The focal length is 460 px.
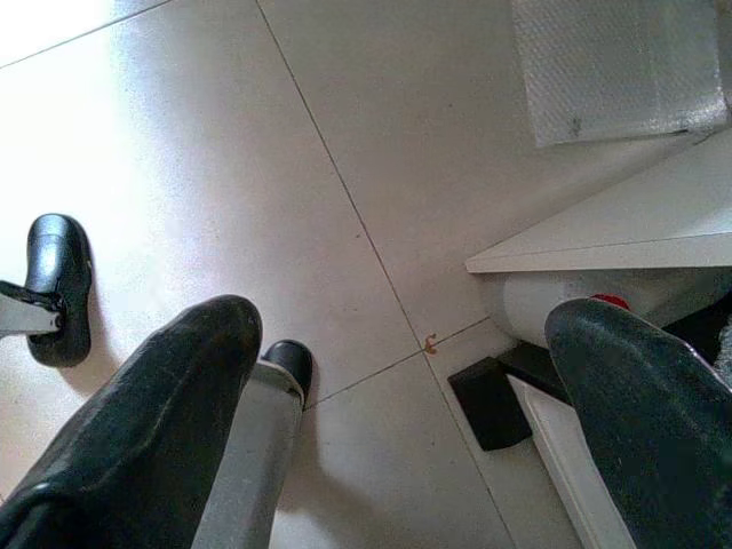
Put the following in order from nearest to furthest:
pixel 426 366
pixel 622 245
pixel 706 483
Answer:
pixel 706 483, pixel 622 245, pixel 426 366

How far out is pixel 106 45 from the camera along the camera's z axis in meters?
0.618

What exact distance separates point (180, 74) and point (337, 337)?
1.391ft

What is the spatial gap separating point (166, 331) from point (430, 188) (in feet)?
2.037

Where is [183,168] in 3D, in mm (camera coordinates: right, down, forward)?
(-249, -142, 630)

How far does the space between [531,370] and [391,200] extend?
29.7cm

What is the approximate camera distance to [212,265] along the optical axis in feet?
2.083

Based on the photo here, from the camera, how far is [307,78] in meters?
0.644

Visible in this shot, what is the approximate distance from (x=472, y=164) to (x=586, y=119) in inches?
7.23

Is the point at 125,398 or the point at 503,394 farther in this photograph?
the point at 503,394

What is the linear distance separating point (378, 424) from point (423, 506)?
0.475 feet

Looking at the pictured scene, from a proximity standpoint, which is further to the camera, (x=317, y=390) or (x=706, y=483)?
(x=317, y=390)

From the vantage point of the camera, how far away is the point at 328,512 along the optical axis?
66.7 centimetres

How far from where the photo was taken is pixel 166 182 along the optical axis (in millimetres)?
628

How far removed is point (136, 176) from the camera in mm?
624

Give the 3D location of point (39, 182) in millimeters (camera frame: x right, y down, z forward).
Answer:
(-431, -119, 608)

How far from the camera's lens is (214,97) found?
0.633 metres

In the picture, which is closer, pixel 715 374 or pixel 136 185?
pixel 715 374

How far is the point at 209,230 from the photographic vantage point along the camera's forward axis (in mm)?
633

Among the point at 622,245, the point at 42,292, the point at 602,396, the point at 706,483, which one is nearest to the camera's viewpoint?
the point at 706,483

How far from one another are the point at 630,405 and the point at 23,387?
729 mm

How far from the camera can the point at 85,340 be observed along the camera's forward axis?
1.962 feet

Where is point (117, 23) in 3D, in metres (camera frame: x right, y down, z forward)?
(-0.334, -0.335, 0.618)
